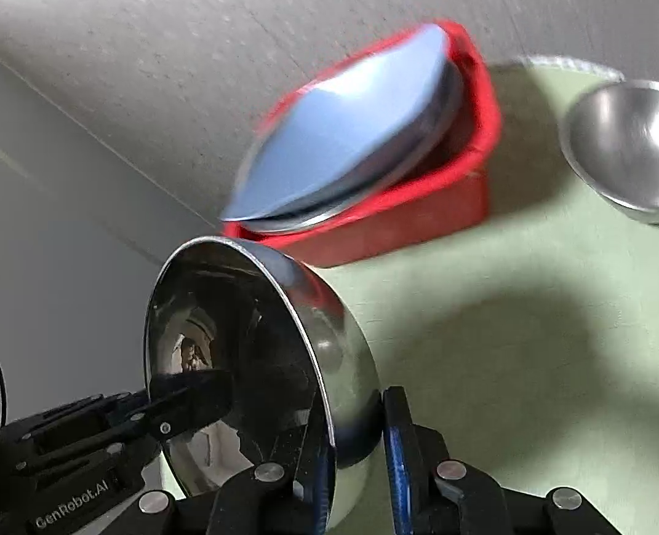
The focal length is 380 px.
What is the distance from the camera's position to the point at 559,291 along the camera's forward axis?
195 mm

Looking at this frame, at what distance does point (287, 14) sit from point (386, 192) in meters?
0.898

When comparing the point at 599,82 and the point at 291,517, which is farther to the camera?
the point at 599,82

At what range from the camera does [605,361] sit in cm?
16.0

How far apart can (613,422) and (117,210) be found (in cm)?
141.5

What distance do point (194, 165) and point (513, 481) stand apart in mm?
1380

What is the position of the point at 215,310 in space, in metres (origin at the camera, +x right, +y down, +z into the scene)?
(-0.056, 0.020, 0.181)

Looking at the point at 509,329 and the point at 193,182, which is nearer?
the point at 509,329

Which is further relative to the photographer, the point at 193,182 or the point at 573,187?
the point at 193,182

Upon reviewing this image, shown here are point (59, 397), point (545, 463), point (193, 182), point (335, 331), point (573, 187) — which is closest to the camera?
point (335, 331)

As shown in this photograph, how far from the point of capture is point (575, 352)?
0.570 ft

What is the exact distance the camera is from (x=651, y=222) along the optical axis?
0.166m

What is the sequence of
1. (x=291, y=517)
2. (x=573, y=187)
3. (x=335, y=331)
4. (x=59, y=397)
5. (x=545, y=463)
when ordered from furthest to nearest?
(x=59, y=397) → (x=573, y=187) → (x=545, y=463) → (x=335, y=331) → (x=291, y=517)

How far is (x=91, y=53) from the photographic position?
88.1cm

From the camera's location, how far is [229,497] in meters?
0.064

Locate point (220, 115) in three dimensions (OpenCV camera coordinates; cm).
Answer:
(-35.5, -49.5, 113.1)

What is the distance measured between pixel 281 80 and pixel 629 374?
1113 mm

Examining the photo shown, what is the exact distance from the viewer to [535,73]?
0.925 feet

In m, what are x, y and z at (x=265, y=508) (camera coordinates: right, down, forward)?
(-0.014, 0.048, 0.064)

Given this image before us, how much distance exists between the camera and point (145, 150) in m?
1.239

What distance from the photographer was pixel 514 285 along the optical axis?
21.5 cm

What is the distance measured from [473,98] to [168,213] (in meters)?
1.375

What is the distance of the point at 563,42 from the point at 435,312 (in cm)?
104.0
